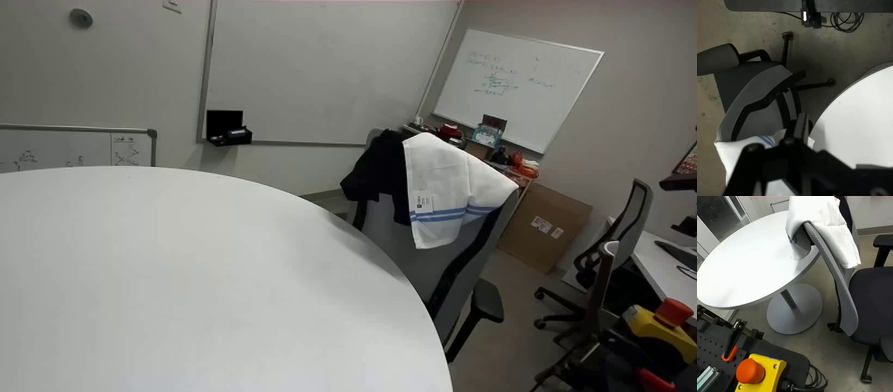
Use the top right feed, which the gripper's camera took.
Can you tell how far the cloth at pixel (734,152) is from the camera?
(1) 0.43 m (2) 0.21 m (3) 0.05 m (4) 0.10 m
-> (1) 0.43 m
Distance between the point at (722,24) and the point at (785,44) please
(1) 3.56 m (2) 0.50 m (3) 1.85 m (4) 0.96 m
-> (2) 0.50 m
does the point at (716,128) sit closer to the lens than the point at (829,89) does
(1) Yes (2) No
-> (2) No
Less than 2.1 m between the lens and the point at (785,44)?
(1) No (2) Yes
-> (2) Yes
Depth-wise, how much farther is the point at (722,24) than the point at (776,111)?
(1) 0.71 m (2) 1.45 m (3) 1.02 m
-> (1) 0.71 m
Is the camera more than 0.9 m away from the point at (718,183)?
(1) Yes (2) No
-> (1) Yes
